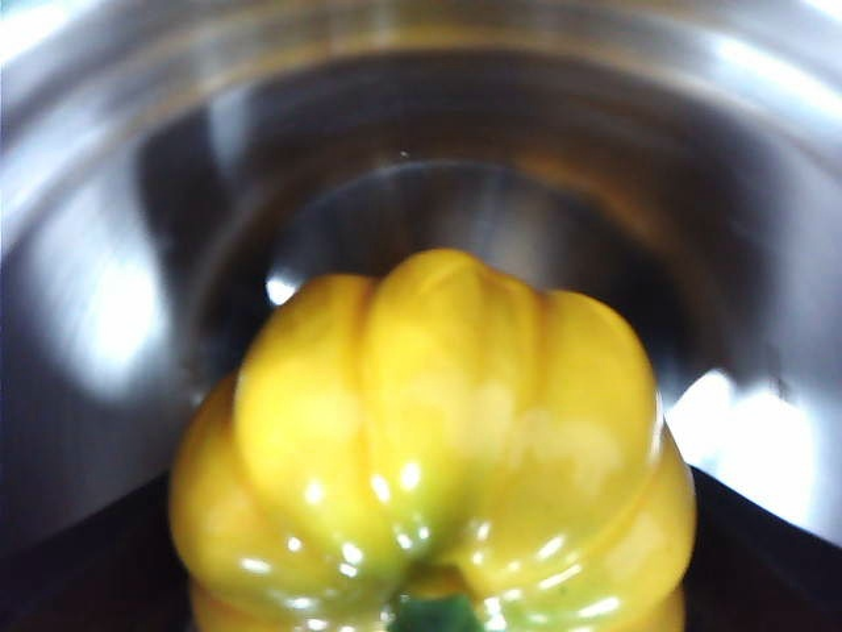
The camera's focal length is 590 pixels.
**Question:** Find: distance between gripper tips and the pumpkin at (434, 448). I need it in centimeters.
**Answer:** About 5.6 centimeters straight-line.

